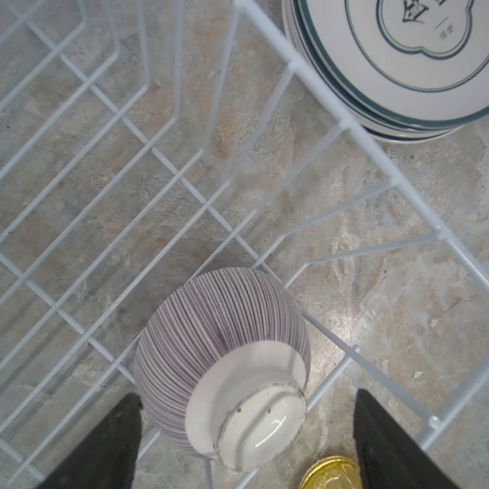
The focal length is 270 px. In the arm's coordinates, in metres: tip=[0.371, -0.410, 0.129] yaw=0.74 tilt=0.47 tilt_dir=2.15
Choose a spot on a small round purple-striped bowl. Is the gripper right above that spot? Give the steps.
Small round purple-striped bowl: at (221, 364)
Going straight down, the gripper lands at: (233, 365)
Offset right in the image: about -0.006 m
Offset up in the image: about 0.000 m
Image right, in the arm's axes = (cos(yaw), sin(yaw)) = (cos(0.74), sin(0.74)) = (0.738, 0.674)
Image up, in the arm's axes = (-sin(yaw), cos(yaw)) = (-0.674, 0.738)
Move = offset right * image right + offset up * image up = -0.006 * (0.738, 0.674) + 0.000 * (-0.674, 0.738) = (-0.004, -0.004) m
Target = tip + move = (0.371, -0.410) + (-0.004, -0.004) = (0.367, -0.414) m
Length of the move = sqrt((-0.004)^2 + (-0.004)^2) = 0.006 m
Lined up (within 0.02 m)? 0.006 < 0.02, so yes
